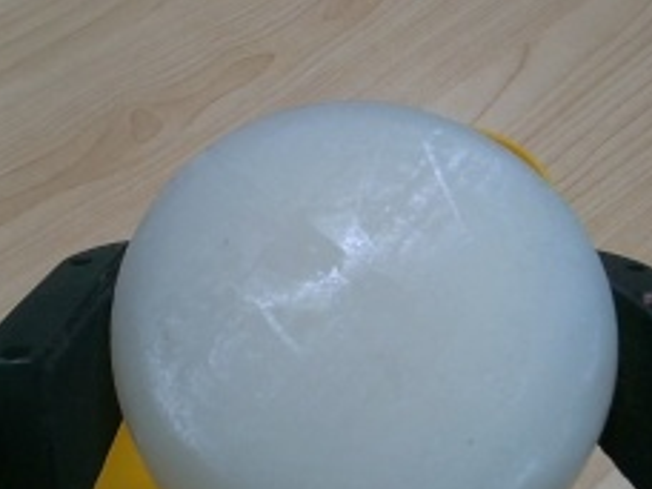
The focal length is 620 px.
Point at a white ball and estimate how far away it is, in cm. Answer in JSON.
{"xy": [364, 313], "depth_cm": 7.1}
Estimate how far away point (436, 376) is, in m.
0.069
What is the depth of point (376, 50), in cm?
24.5
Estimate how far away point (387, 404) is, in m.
0.068
